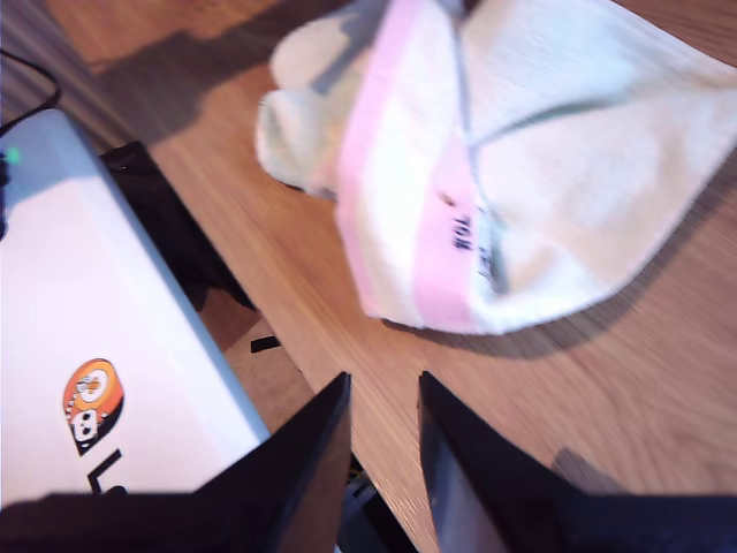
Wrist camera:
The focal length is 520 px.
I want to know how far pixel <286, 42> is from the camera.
323 mm
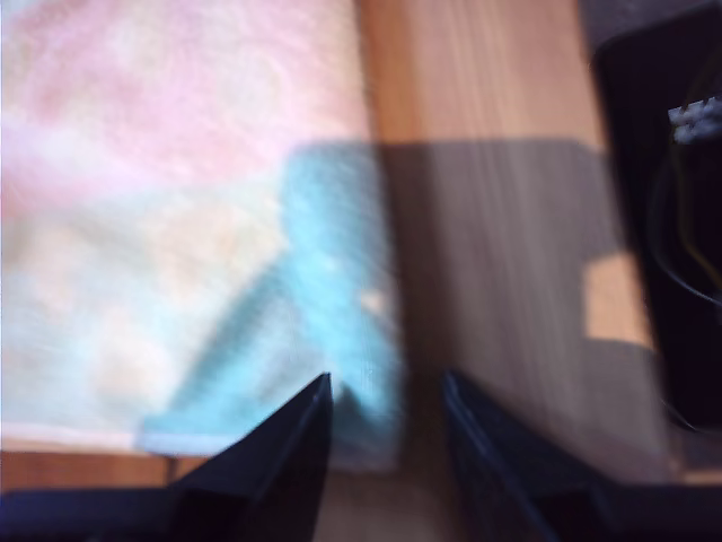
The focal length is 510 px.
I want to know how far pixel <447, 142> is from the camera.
133 mm
